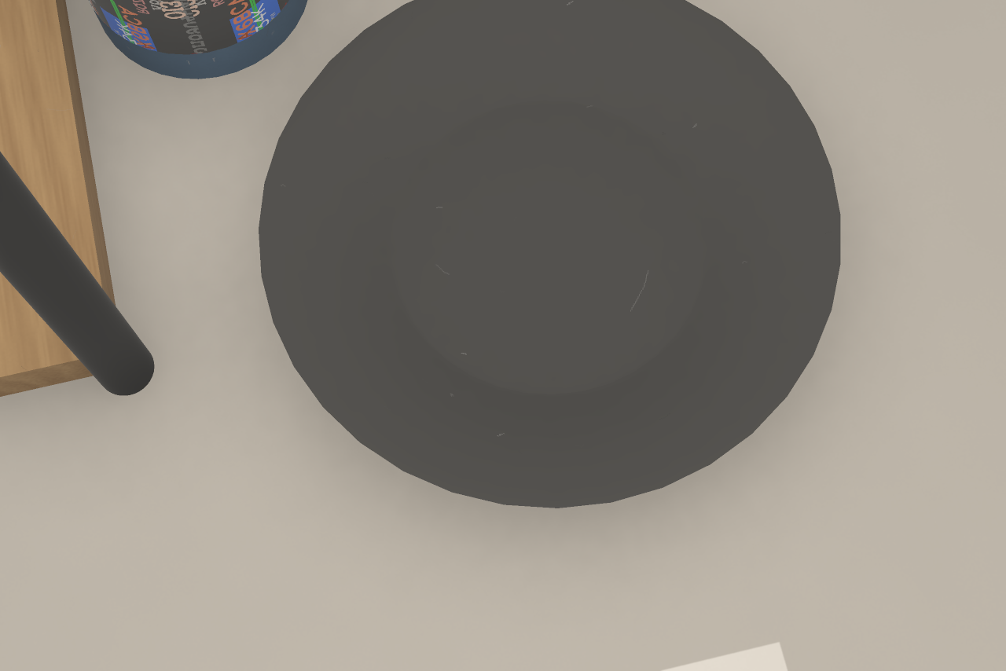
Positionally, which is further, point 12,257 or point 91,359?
point 91,359

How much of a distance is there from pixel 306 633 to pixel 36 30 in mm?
191

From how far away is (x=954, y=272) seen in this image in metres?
0.44

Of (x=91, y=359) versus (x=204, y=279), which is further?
(x=204, y=279)

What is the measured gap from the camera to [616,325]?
429mm

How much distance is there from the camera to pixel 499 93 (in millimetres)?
451

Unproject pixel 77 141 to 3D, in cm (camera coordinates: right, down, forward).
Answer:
(-12.0, -5.5, 43.8)

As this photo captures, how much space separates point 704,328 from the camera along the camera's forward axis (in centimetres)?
42.6

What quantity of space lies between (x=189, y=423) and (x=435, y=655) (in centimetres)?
9.3

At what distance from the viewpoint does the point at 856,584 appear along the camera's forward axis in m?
0.41

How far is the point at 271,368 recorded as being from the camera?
431 mm

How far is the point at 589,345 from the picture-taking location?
42.8 centimetres

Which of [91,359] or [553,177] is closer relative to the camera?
[91,359]

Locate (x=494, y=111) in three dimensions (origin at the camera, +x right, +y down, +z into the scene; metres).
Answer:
(-0.002, -0.065, 0.451)

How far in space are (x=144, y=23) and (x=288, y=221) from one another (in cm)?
6.9

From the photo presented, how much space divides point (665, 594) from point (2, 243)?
0.19m

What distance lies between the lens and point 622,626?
40.7 centimetres
